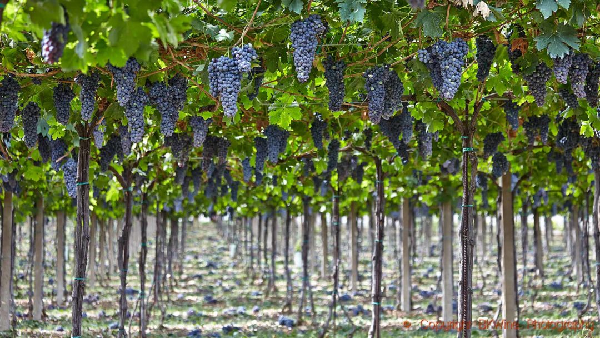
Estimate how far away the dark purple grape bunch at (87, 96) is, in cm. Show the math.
Endpoints: (80, 74), (87, 120)
Physical size ~ 34.6 cm
Size in the image = sqrt((87 - 80)**2 + (120 - 74)**2) = 47 px
Focal length ~ 590 px
Distance = focal length * physical size / size in the image = 590 * 34.6 / 47 = 434.3 cm
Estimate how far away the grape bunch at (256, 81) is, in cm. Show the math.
Endpoints: (258, 66), (252, 100)
Physical size ~ 27.1 cm
Size in the image = sqrt((258 - 252)**2 + (100 - 66)**2) = 35 px
Distance = focal length * physical size / size in the image = 590 * 27.1 / 35 = 456.8 cm
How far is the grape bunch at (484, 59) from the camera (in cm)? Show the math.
Endpoints: (483, 35), (484, 81)
Physical size ~ 34.2 cm
Size in the image = sqrt((484 - 483)**2 + (81 - 35)**2) = 46 px
Distance = focal length * physical size / size in the image = 590 * 34.2 / 46 = 438.7 cm
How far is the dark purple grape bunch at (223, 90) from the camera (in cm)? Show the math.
Endpoints: (223, 55), (229, 118)
Physical size ~ 38.2 cm
Size in the image = sqrt((229 - 223)**2 + (118 - 55)**2) = 63 px
Distance = focal length * physical size / size in the image = 590 * 38.2 / 63 = 357.7 cm
